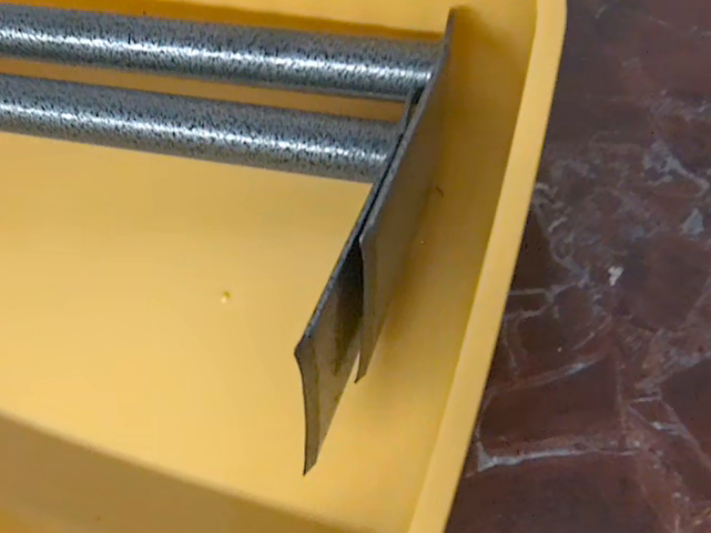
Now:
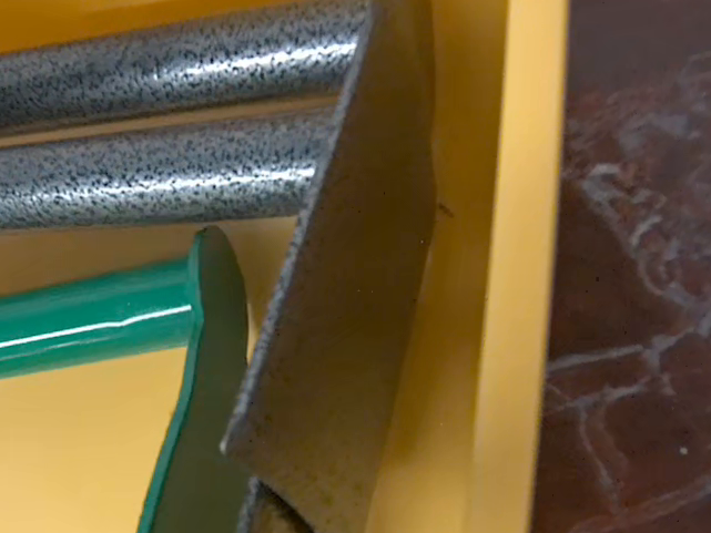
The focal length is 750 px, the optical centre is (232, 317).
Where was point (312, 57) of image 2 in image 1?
[381, 76]
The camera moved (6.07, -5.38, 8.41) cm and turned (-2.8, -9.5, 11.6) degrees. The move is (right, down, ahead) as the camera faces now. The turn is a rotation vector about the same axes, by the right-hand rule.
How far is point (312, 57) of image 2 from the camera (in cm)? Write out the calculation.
Same point in image 1: (381, 76)
Lens distortion: small, but non-square pixels can throw off triangulation
Depth ≈ 16.8 cm
